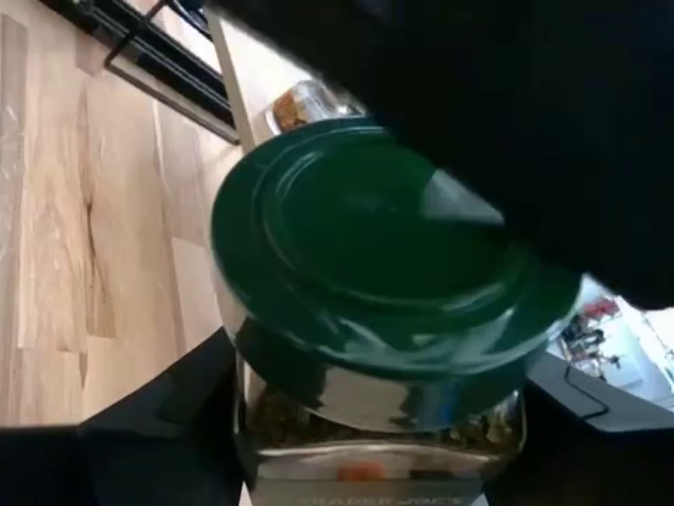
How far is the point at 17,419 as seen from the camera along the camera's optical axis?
23.9 centimetres

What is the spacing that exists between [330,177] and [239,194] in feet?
0.043

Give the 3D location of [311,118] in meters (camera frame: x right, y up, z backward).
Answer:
(-0.019, 0.099, -0.336)

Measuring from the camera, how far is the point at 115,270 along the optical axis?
34.5 cm

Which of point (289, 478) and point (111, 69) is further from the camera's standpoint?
point (111, 69)

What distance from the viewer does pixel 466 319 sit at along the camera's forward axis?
0.054m

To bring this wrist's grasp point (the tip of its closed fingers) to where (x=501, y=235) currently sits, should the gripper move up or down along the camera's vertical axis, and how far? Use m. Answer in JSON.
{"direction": "up", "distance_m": 0.021}

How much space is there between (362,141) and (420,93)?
0.024 metres

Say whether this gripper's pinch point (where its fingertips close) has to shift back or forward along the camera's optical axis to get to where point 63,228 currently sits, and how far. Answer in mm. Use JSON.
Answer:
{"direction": "forward", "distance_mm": 213}

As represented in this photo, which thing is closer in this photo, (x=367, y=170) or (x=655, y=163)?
(x=655, y=163)

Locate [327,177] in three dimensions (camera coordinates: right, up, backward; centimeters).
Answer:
(-0.1, 1.1, -6.5)

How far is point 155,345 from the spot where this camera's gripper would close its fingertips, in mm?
280

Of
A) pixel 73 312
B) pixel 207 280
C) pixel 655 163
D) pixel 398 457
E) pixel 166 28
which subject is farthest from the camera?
pixel 166 28

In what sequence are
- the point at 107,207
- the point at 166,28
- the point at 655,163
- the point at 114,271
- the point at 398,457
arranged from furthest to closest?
the point at 166,28
the point at 107,207
the point at 114,271
the point at 398,457
the point at 655,163

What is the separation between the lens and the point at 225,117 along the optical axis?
2.002 feet

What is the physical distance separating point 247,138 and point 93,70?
236mm

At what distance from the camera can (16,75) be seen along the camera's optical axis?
0.350 m

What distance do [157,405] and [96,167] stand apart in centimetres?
37.8

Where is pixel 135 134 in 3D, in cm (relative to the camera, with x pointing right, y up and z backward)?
(-20.1, 11.8, -44.6)

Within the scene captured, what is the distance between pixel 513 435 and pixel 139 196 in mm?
407

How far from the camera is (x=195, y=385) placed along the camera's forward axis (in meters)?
0.068

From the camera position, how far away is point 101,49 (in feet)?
1.526

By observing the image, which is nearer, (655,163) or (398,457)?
(655,163)

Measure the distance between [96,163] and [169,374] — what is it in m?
0.373

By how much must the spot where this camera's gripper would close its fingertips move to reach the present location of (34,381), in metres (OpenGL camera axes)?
(-0.181, -0.056, -0.147)

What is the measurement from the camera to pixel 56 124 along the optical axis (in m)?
0.363

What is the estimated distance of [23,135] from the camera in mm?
330
